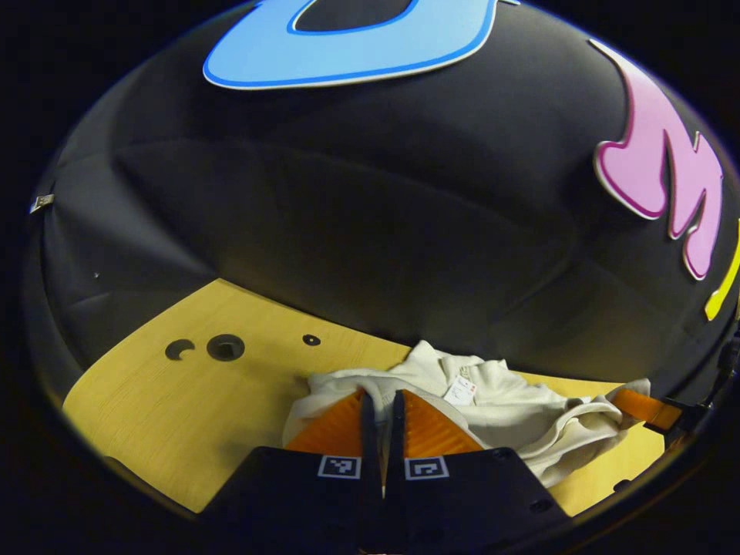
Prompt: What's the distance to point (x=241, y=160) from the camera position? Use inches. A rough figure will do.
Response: ~8in

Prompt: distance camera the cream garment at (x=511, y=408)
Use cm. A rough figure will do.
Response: ~23cm

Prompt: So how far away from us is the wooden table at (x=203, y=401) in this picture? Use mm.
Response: ~192mm

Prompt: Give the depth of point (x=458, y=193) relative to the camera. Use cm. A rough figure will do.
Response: ~18cm

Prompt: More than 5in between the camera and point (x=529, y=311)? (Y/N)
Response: Y

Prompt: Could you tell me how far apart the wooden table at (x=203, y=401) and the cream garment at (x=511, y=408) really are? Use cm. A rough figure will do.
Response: ~37cm

